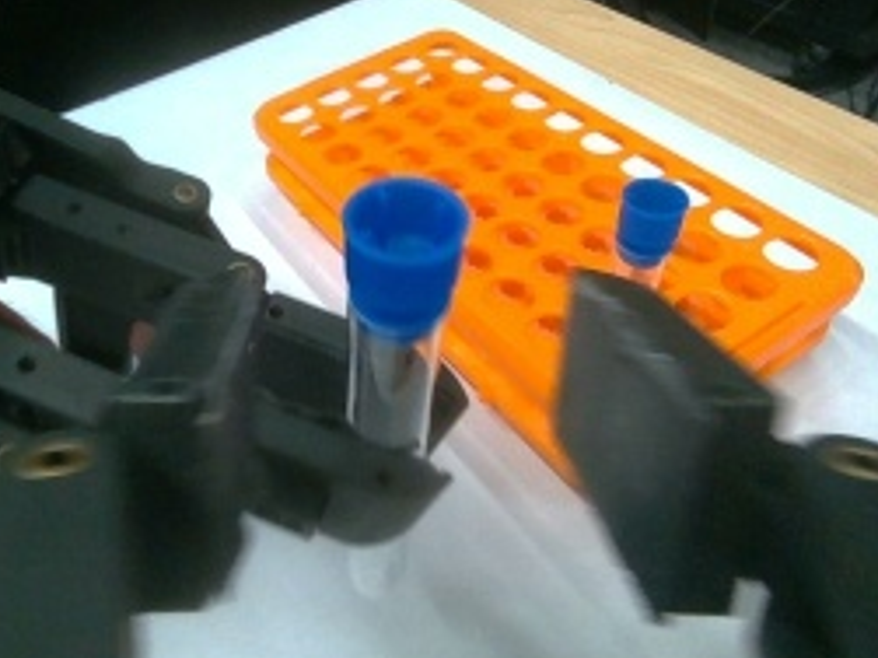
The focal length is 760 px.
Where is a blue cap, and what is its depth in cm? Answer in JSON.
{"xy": [404, 218], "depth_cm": 8.2}
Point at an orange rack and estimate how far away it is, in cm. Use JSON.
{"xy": [432, 110], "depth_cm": 35.9}
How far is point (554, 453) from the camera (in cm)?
25.7
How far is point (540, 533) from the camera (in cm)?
25.4
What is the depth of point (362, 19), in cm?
53.6
